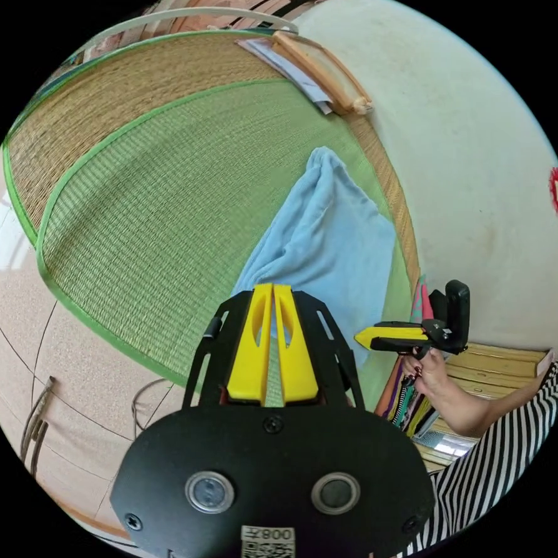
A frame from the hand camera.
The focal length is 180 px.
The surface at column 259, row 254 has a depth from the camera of 24.6 cm.
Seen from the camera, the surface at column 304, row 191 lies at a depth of 27.6 cm.
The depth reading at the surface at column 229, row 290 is 23.0 cm.
